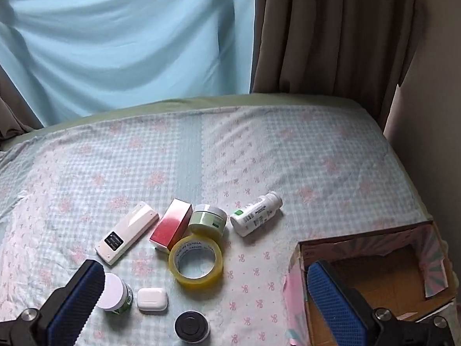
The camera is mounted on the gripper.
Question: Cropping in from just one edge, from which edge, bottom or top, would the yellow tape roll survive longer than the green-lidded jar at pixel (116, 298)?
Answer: Bottom

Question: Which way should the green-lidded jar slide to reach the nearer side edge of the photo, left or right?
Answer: Left

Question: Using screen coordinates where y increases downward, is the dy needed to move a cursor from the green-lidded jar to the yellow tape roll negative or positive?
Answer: Negative

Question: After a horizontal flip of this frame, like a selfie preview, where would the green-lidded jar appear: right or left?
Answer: Right

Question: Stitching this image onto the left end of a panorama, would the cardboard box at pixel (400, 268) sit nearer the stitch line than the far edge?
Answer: Yes

